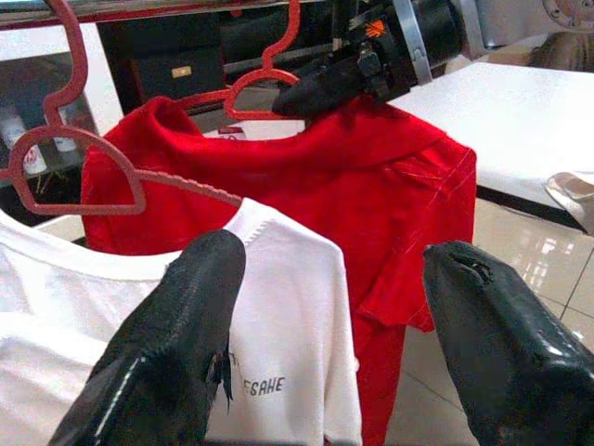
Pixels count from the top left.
1. Let me check the distance from the spot at pixel (x=230, y=300) to the spot at pixel (x=218, y=258). (Unit: inches)
Somewhere around 0.5 in.
2. which is nearer, the spot at pixel (x=508, y=422) or the spot at pixel (x=230, y=300)
The spot at pixel (x=508, y=422) is closer to the camera.
3. what is distance of the spot at pixel (x=31, y=137) to the camera
(Unit: inches)
8.3 in or so.
4. Estimate depth: the spot at pixel (x=106, y=150). (Unit: inches)
Depth: 8.4 in.
5. What's the range from the camera to the spot at pixel (x=218, y=258), in inches?
The depth is 3.3 in.
6. depth from camera for the spot at pixel (x=43, y=379)
(Unit: inches)
I'd estimate 7.8 in.
